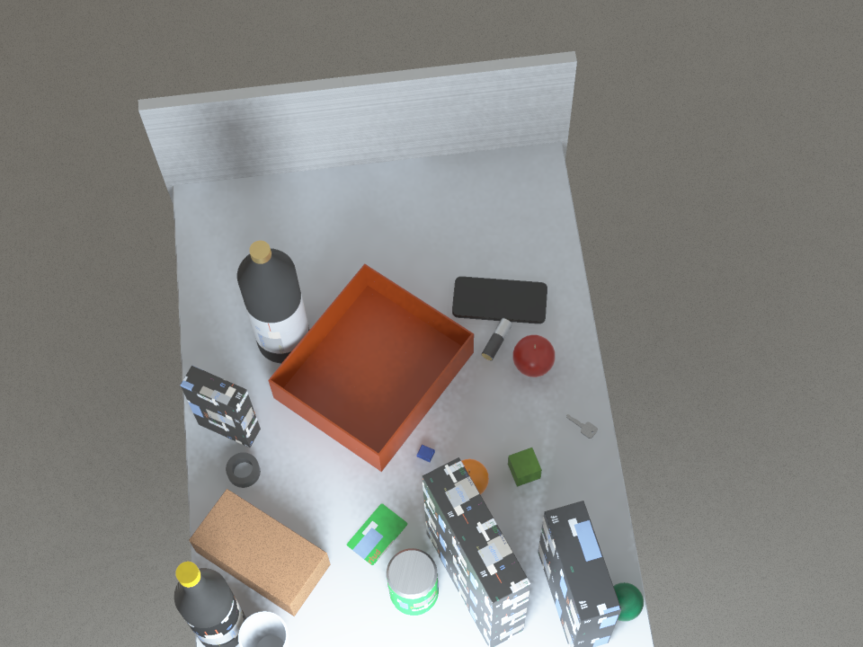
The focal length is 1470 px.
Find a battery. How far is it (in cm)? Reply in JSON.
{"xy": [496, 339], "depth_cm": 235.8}
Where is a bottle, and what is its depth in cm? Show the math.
Pixel: (208, 606)
Opposite edges: (184, 619), (231, 591)
Size in pixels = sqrt((231 - 184)^2 + (619 - 591)^2) = 55 px
Physical size ≈ 7.3 cm
Distance from the camera = focal length * physical size / size in pixels = 1470 * 7.3 / 55 = 195.1 cm
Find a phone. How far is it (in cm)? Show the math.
Pixel: (500, 299)
Opposite edges: (453, 296), (546, 303)
Size in pixels = sqrt((546 - 453)^2 + (303 - 296)^2) = 93 px
Physical size ≈ 15.3 cm
Distance from the camera = focal length * physical size / size in pixels = 1470 * 15.3 / 93 = 241.8 cm
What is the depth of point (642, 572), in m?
2.96
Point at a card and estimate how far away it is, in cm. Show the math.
Pixel: (377, 534)
Opposite edges: (359, 555), (394, 513)
Size in pixels = sqrt((394 - 359)^2 + (555 - 513)^2) = 55 px
Physical size ≈ 8.4 cm
Distance from the camera = focal length * physical size / size in pixels = 1470 * 8.4 / 55 = 224.5 cm
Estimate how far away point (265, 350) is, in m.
2.34
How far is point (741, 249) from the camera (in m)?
3.27
